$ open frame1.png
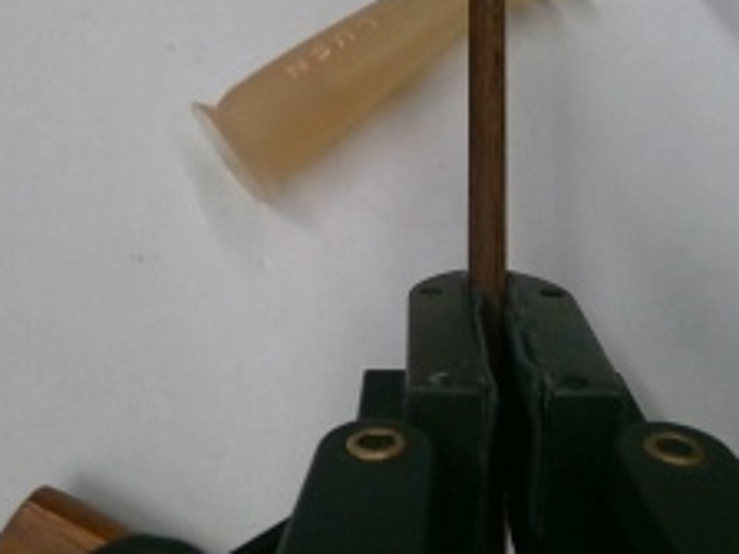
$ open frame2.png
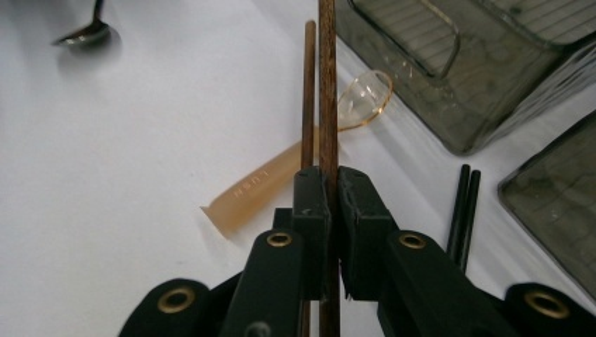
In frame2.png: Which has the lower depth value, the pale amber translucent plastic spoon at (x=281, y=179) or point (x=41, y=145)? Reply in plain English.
Out of the pale amber translucent plastic spoon at (x=281, y=179) and point (x=41, y=145), closest to the camera is the pale amber translucent plastic spoon at (x=281, y=179).

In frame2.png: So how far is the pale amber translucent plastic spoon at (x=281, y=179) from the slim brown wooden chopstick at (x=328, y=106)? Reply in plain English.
The vector from the pale amber translucent plastic spoon at (x=281, y=179) to the slim brown wooden chopstick at (x=328, y=106) has a length of 7.0cm.

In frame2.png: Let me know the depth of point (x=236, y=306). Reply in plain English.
Relative to the camera, point (x=236, y=306) sits at a depth of 4.9cm.

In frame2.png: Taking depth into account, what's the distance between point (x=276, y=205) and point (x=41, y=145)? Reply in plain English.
Measured in 3D, the distance from point (x=276, y=205) to point (x=41, y=145) is 15.2cm.

